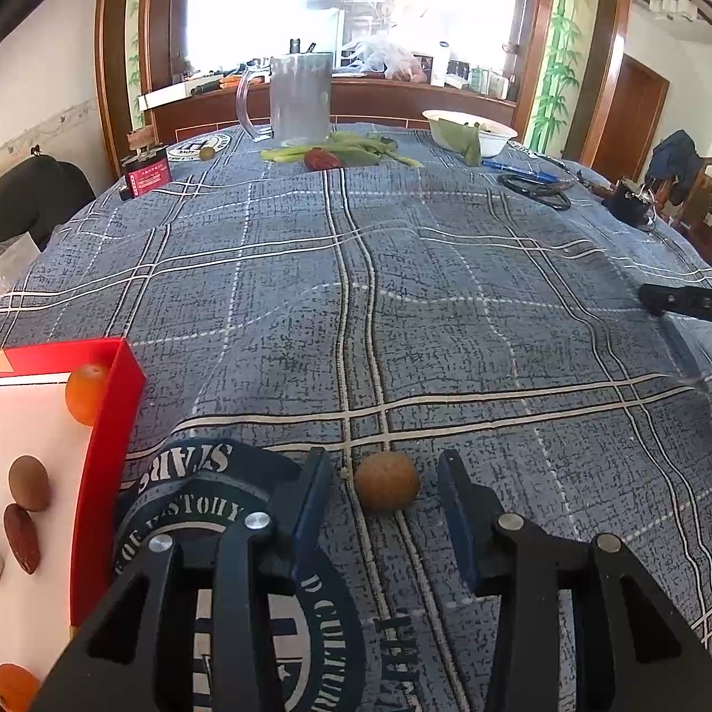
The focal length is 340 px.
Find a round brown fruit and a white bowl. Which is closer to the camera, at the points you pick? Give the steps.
Round brown fruit: at (386, 478), depth ≈ 10.8 cm
White bowl: at (495, 135), depth ≈ 36.9 cm
Comparison: 10.8 < 36.9
Answer: round brown fruit
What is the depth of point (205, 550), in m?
0.07
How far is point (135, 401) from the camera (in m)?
0.13
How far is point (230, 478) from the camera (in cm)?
11.5
